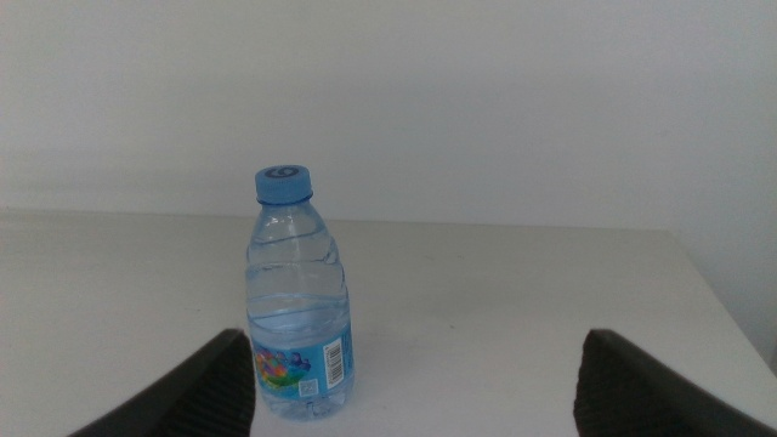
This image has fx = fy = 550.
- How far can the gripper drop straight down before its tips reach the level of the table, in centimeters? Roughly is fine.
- To bring its tips level with the table, the hand must descend 19 cm.
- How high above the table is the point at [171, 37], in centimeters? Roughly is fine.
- Relative to the table, the height of the point at [171, 37] is 21 cm.
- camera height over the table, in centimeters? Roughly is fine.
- The camera is 26 cm above the table.
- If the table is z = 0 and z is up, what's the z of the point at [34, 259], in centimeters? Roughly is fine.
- Relative to the table, the height of the point at [34, 259] is 0 cm.
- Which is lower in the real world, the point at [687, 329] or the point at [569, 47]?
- Of the point at [687, 329] and the point at [569, 47], the point at [687, 329] is lower.
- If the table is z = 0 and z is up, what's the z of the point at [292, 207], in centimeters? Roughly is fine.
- Measured up from the table, the point at [292, 207] is at 15 cm.
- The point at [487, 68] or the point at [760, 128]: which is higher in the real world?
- Of the point at [487, 68] and the point at [760, 128], the point at [487, 68] is higher.
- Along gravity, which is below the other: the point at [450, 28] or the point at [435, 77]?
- The one that's lower is the point at [435, 77].
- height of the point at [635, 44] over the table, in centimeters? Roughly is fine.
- Relative to the table, the height of the point at [635, 44] is 20 cm.
